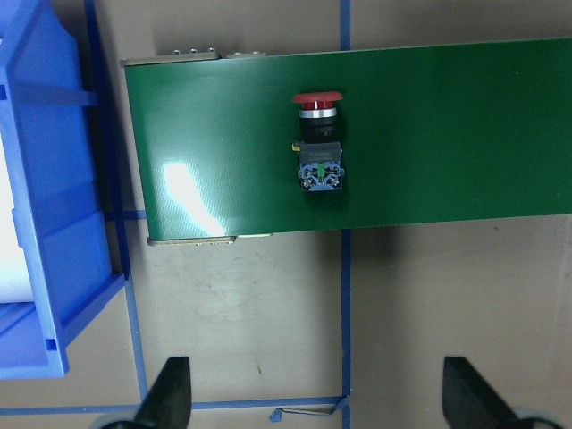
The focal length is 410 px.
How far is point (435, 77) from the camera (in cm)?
34.3
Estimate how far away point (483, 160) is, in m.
0.359
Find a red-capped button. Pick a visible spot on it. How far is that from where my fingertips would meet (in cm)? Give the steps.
Where the fingertips would meet: pixel (320, 364), depth ≈ 16.0 cm
Red-capped button: pixel (313, 100), depth ≈ 33.5 cm
Forward = object depth - fingertip depth = 33.5 - 16.0 = 17.5 cm
Right of the fingertips ≈ 0.8 cm
Down from the fingertips ≈ -15.1 cm
Straight-line distance = sqrt(forward^2 + right^2 + down^2) = sqrt(17.5^2 + 0.8^2 + (-15.1)^2) = 23.1 cm
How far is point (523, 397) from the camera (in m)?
0.494
